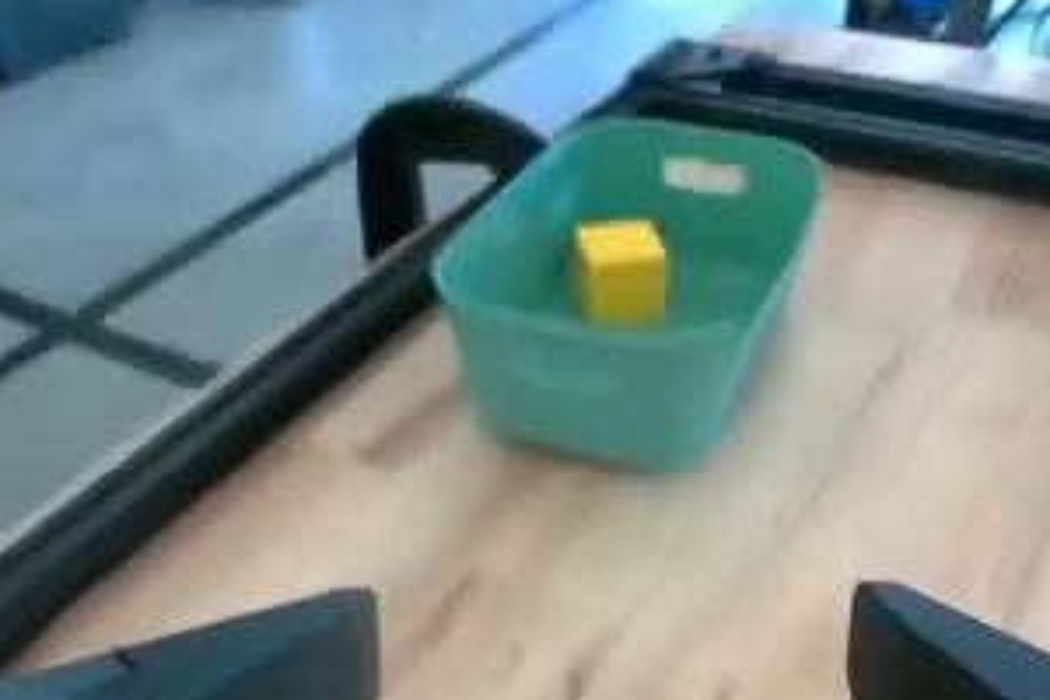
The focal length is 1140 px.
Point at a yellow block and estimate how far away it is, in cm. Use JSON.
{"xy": [610, 264], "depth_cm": 43.0}
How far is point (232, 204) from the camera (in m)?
2.35
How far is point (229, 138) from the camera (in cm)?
261.5
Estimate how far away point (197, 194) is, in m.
2.39
